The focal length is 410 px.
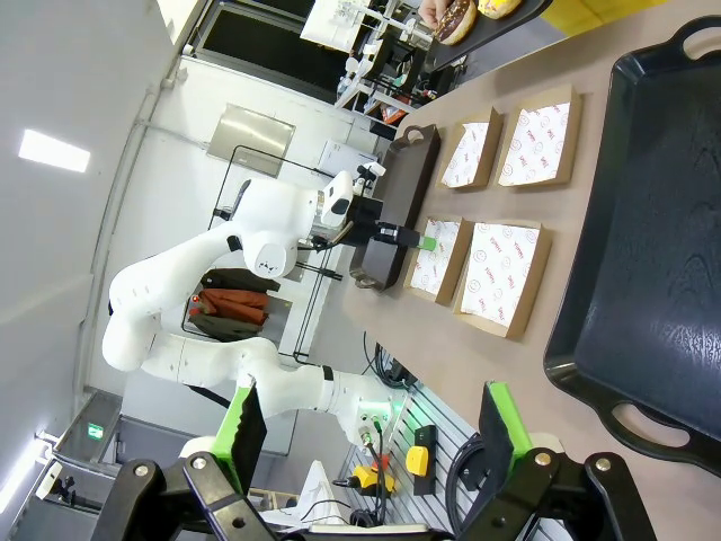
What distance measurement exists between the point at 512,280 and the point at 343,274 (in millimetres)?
3677

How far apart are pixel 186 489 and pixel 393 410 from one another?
0.94m

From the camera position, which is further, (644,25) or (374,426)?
(374,426)

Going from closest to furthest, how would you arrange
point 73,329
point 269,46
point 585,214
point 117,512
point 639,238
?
point 117,512 → point 639,238 → point 585,214 → point 73,329 → point 269,46

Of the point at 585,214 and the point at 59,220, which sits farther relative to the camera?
the point at 59,220

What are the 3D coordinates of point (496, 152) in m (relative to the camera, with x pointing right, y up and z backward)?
(0.223, 0.213, -0.632)

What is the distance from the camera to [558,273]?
1.455 feet

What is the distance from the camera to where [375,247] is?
1015mm

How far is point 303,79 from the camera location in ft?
13.33

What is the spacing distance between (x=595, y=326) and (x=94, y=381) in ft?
15.17

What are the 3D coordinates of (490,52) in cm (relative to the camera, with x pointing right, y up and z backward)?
(88.0, 156.0, -239.8)

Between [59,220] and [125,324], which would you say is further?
[59,220]

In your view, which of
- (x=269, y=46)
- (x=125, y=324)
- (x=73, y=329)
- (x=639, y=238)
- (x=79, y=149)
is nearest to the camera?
(x=639, y=238)

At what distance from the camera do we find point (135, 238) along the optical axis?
3.66 meters

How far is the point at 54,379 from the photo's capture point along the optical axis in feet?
9.28

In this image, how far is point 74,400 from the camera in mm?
3389

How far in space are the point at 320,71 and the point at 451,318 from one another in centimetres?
424.2

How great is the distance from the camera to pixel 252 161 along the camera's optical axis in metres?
3.96

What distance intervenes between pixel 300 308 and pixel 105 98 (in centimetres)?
282.9

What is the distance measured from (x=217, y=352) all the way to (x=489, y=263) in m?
0.63

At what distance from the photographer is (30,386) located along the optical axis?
2.35 meters

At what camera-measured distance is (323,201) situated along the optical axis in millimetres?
643

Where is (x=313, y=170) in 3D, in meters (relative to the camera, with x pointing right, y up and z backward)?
(-0.506, 1.152, -4.165)
